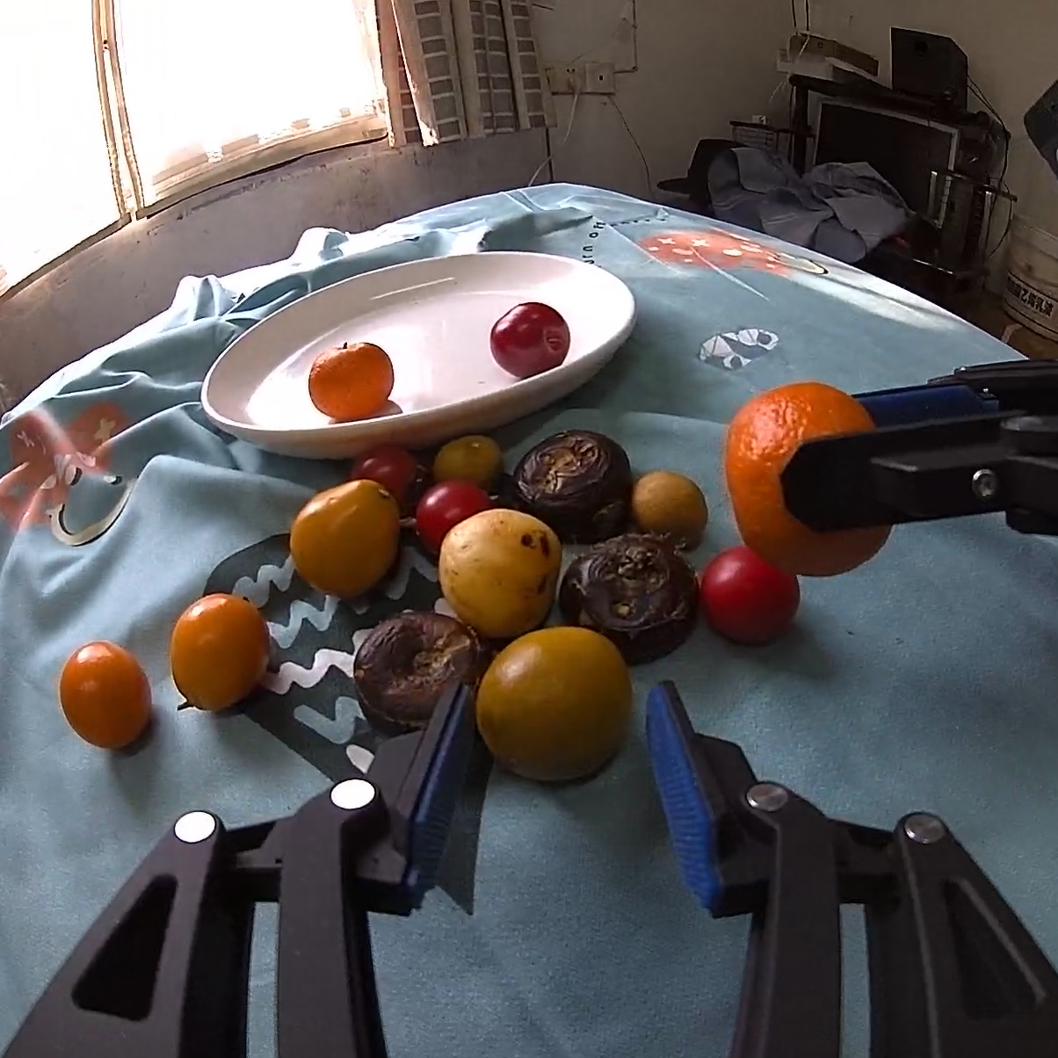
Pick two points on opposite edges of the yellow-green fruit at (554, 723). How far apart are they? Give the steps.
True size ~ 3.9 cm
Endpoints: (554, 626), (554, 782)
Size in pixels = 782 - 626 = 156 px
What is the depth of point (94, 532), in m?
0.225
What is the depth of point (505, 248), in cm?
41.0
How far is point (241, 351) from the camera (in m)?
0.289
